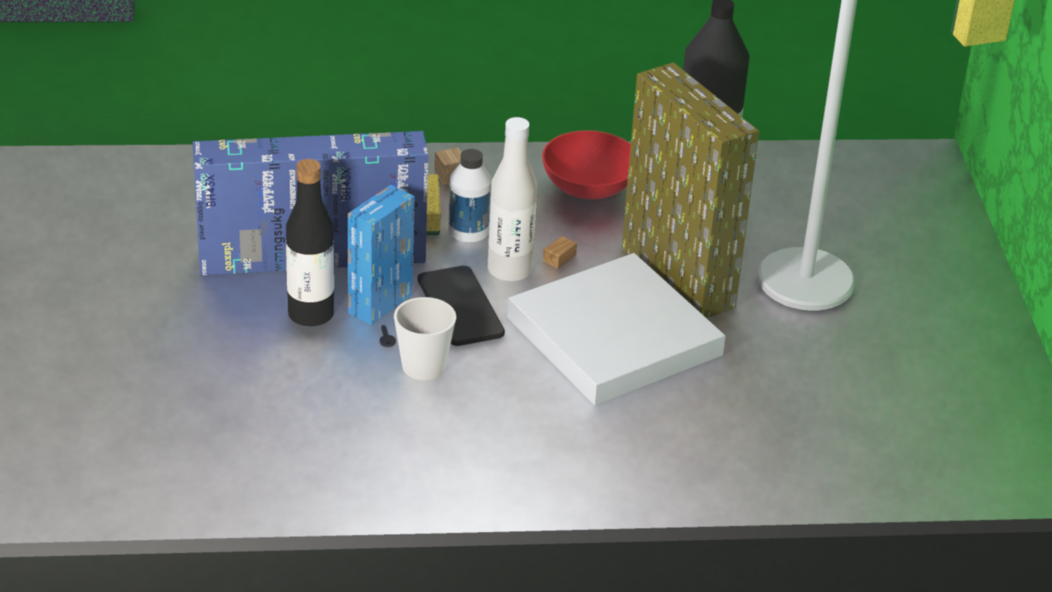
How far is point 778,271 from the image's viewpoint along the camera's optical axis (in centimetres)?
296.2

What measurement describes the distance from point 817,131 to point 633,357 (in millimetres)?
1920

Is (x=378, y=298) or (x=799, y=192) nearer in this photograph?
(x=378, y=298)

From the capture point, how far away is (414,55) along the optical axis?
474.8 centimetres

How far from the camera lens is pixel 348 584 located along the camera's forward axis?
228.6 centimetres

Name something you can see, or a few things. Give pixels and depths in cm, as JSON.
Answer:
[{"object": "bottle", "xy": [470, 198], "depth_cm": 296.2}, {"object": "phone", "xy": [464, 303], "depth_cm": 288.3}]

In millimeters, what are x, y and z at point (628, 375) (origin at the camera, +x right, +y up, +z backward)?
(128, -99, -2749)

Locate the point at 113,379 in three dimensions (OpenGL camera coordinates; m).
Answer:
(-0.514, -0.104, -2.743)

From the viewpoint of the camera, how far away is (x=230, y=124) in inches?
177.34

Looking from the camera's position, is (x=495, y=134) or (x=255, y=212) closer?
(x=255, y=212)

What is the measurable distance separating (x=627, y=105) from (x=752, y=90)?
0.283 m

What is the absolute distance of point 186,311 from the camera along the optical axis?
9.374ft

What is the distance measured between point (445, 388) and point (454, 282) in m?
0.208

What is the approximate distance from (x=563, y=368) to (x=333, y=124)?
184.6 centimetres

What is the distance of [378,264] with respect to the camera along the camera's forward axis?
9.198 ft

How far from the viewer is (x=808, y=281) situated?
2.948m

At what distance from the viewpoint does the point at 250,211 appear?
9.409 feet
